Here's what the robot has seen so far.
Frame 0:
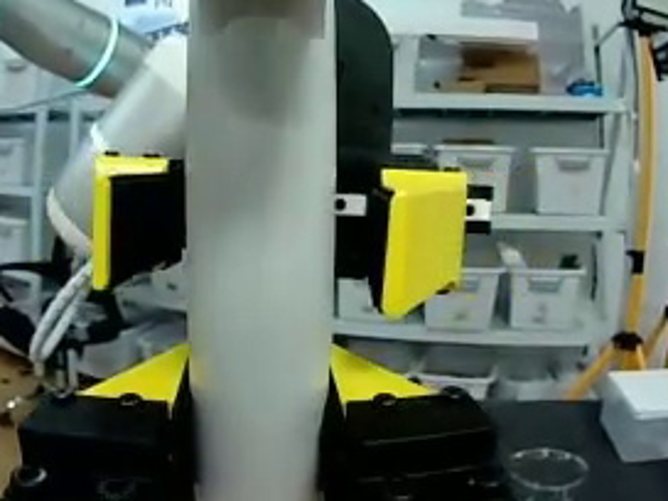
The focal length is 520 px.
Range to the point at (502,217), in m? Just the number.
1.77
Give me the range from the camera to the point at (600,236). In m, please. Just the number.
2.08
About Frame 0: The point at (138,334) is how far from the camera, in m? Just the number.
2.16
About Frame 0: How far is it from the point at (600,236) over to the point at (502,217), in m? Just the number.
0.66
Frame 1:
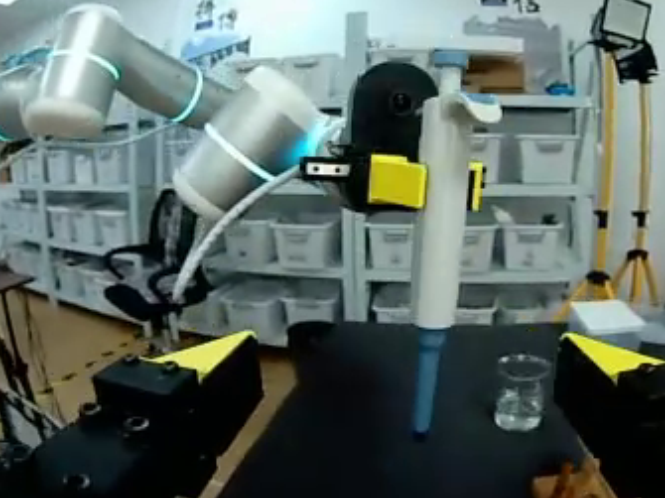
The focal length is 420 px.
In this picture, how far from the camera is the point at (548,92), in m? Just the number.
1.70
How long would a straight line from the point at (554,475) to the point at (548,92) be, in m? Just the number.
1.85
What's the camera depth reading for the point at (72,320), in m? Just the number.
2.65
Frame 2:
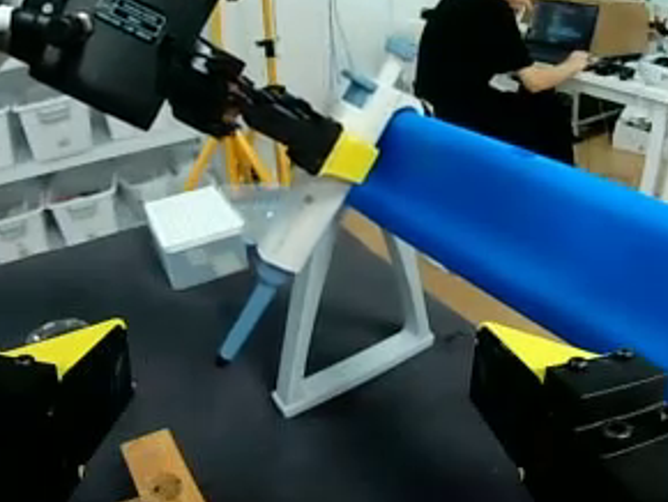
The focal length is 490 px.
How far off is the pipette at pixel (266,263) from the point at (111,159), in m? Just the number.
1.95
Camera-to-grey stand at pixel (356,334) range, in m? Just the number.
0.50
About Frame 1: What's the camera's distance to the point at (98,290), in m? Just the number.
2.67
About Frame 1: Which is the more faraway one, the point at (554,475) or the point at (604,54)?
point at (604,54)
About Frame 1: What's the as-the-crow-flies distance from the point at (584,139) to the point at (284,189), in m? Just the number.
1.60
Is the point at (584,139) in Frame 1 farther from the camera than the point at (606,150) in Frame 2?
no
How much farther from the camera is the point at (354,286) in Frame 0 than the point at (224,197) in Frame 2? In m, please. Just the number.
1.28
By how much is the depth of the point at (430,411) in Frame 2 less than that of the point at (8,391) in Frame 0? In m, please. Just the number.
1.60
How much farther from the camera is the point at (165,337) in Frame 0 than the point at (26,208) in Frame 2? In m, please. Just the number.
0.37
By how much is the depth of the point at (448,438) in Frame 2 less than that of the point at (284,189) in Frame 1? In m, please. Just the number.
1.71
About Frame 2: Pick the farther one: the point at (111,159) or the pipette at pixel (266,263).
point at (111,159)
